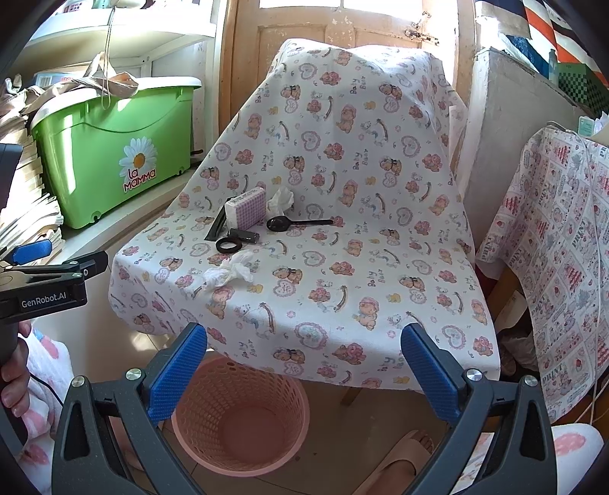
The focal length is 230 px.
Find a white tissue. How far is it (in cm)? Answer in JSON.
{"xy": [233, 267], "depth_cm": 27.0}
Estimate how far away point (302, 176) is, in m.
0.396
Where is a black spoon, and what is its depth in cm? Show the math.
Pixel: (278, 224)
Endpoints: (266, 223), (332, 223)
Span in pixels = 332 - 266 = 66 px
Physical span: about 11.5 cm
Distance from the camera = focal length * physical span / span in pixels = 230 * 11.5 / 66 = 40.1 cm
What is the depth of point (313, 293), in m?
0.268
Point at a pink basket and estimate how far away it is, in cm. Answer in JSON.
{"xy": [239, 420], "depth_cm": 46.4}
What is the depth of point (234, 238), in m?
0.341
